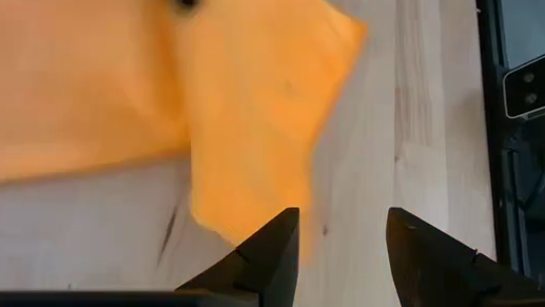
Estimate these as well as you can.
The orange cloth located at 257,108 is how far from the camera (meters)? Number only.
0.206
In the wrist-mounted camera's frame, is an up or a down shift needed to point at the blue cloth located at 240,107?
Not in view.
